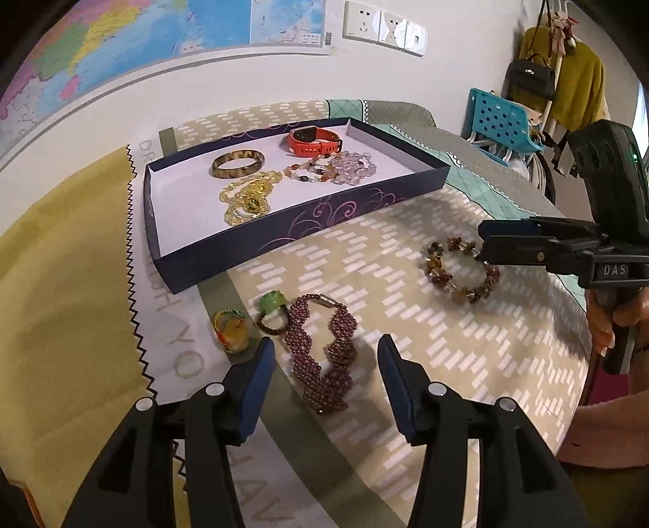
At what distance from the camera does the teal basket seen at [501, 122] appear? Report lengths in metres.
0.552 metres
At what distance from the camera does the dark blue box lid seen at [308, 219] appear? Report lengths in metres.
0.173 metres
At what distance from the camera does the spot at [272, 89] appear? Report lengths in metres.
0.316 metres
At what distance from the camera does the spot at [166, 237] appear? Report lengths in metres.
0.174 metres
